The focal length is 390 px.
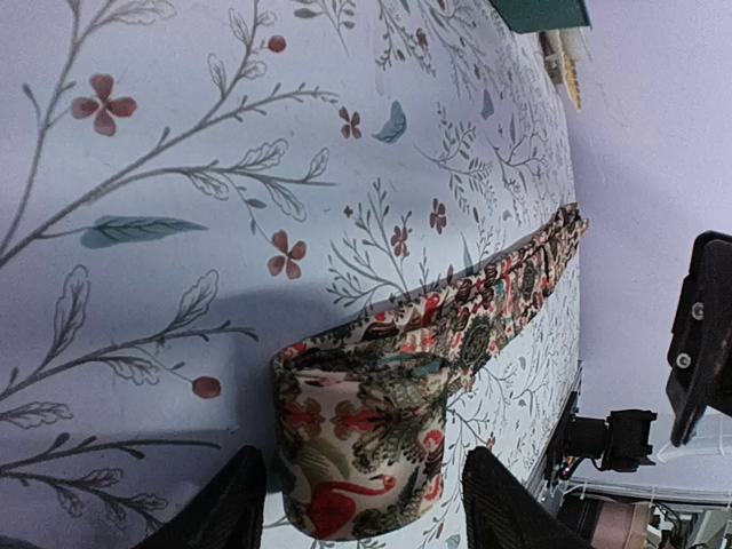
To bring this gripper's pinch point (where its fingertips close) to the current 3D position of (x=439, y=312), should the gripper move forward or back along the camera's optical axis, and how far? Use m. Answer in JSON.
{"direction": "forward", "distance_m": 0.076}

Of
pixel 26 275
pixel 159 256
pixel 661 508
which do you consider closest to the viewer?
pixel 26 275

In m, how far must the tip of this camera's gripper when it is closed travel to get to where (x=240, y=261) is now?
0.062

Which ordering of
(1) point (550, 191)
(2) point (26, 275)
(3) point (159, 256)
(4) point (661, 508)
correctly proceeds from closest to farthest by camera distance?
(2) point (26, 275) < (3) point (159, 256) < (1) point (550, 191) < (4) point (661, 508)

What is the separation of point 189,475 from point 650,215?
75.4 centimetres

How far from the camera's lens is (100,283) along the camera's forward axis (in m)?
0.067

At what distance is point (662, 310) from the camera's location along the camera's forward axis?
570mm

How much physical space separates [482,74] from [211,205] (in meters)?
0.231

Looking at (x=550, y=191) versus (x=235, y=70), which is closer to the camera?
(x=235, y=70)

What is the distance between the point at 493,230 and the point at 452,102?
0.087m

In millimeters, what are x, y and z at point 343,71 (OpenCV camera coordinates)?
(-7, -70, 127)

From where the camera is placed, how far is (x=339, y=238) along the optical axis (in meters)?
0.125

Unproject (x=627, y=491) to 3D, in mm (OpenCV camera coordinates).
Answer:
(554, 465, 596)

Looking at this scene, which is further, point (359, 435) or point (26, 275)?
point (359, 435)

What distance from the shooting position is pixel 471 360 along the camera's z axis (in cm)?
18.6

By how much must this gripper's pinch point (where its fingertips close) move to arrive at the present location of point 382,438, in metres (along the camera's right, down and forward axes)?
(0.004, -0.013, -0.010)

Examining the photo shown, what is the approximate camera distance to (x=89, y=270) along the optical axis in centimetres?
6.5

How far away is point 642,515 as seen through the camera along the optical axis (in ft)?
1.806

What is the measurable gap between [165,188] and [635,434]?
58.2 centimetres

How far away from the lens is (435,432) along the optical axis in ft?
0.322

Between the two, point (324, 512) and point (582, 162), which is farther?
point (582, 162)

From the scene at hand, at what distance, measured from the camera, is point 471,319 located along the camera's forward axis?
0.603ft

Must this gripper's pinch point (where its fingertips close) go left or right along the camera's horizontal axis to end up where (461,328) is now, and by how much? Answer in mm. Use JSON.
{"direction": "right", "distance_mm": 45}

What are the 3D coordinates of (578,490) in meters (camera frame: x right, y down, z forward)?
(0.459, 0.471, 0.653)

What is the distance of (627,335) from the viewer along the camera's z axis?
618mm

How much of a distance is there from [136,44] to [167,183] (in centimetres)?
3.5

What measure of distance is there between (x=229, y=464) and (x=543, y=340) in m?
0.357
